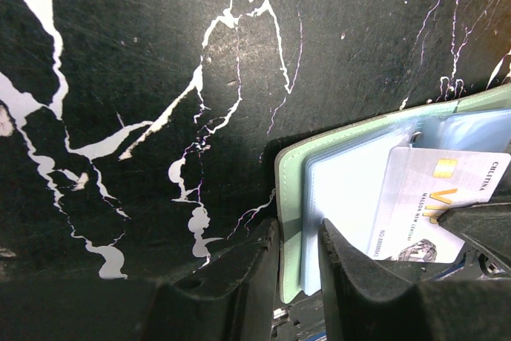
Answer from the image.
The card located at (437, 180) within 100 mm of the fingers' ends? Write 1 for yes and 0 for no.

1

